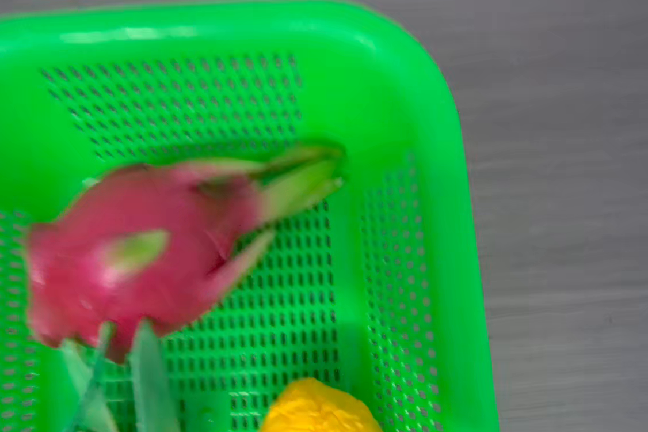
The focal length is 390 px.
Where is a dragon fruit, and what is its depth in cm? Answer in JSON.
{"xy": [137, 257], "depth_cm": 17.2}
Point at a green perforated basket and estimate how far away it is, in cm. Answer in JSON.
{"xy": [37, 101], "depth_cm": 20.5}
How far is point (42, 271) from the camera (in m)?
0.178
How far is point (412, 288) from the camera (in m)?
0.189
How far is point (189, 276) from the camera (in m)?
0.183
